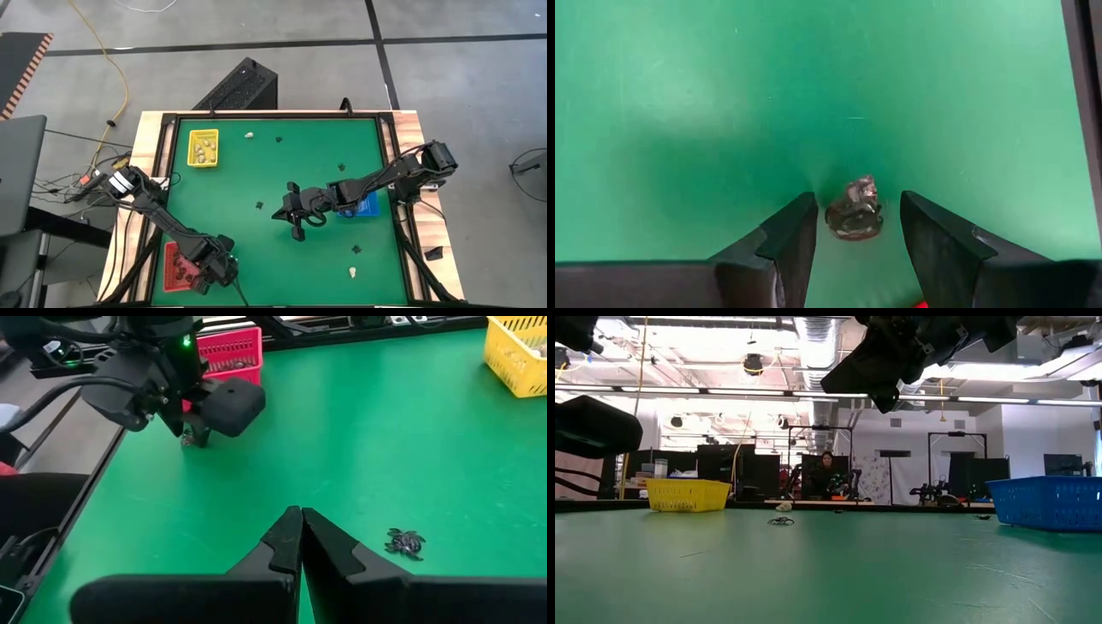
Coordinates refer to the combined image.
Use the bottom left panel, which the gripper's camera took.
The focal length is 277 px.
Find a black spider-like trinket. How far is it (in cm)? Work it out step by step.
Position in the image: (405, 542)
Edge pixels: (390, 541), (421, 546)
Apparent span = √((421 - 390)² + (546 - 541)²) = 31 px
True span ≈ 2.5 cm
Distance = focal length × true span / apparent span = 277 × 2.5 / 31 = 22.3 cm
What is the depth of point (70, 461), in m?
1.617
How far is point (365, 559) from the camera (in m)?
0.064
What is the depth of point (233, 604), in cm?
3.4
